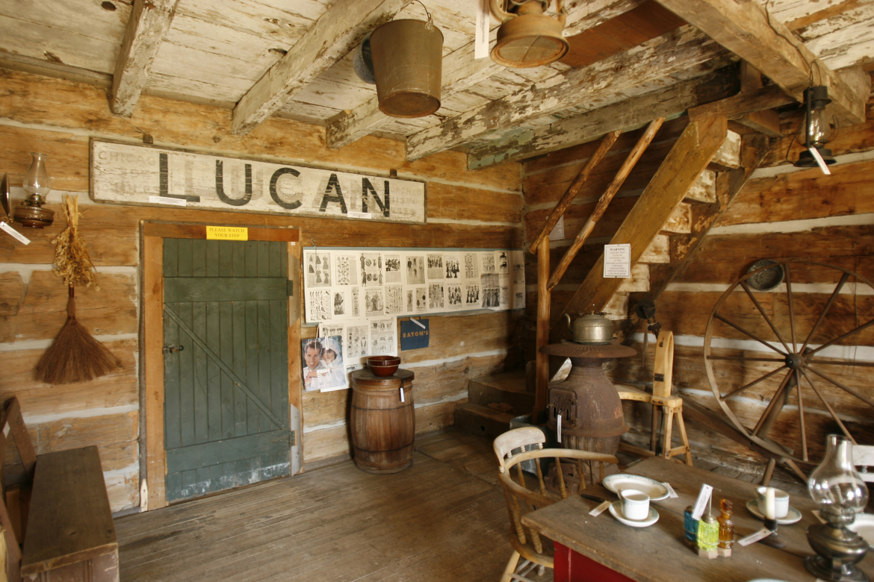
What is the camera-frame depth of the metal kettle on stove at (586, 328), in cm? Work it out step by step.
Edges: (568, 327), (612, 326)
Real span across the line of sight ≈ 30.6 cm
Span in the image = √((612 - 568)² + (327 - 326)²) = 44 px
Focal length ≈ 480 px
Distance = focal length · real span / span in the image = 480 · 30.6 / 44 = 333.8 cm
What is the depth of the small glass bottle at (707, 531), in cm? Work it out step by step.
Edges: (710, 515), (710, 551)
Real span across the line of sight ≈ 9.8 cm
Span in the image = 551 - 515 = 36 px
Distance = focal length · real span / span in the image = 480 · 9.8 / 36 = 130.7 cm
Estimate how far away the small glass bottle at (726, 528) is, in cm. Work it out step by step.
Edges: (724, 499), (727, 556)
Real span across the line of sight ≈ 16.2 cm
Span in the image = √((727 - 724)² + (556 - 499)²) = 57 px
Distance = focal length · real span / span in the image = 480 · 16.2 / 57 = 136.4 cm
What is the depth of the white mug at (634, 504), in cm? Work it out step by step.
Edges: (634, 489), (634, 520)
Real span across the line of sight ≈ 9.6 cm
Span in the image = 520 - 489 = 31 px
Distance = focal length · real span / span in the image = 480 · 9.6 / 31 = 148.6 cm
